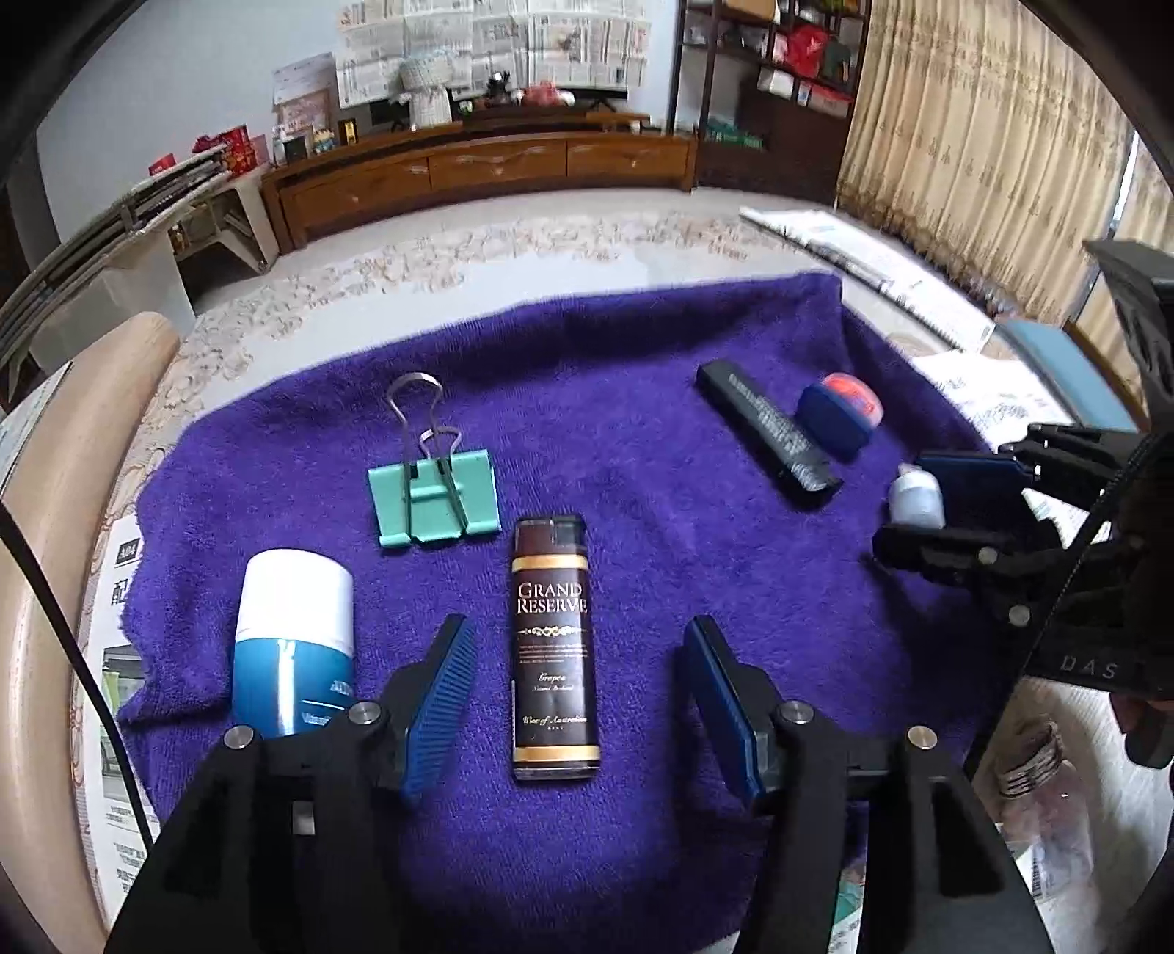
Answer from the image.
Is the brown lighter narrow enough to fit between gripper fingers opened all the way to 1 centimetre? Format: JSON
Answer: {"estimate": false}
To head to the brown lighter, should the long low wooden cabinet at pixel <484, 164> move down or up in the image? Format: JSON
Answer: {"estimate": "down"}
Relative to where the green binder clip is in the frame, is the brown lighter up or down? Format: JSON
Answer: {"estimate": "down"}
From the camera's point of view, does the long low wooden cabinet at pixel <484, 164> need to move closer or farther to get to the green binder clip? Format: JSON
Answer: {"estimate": "closer"}
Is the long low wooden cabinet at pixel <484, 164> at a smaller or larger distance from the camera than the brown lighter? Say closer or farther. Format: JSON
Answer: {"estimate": "farther"}
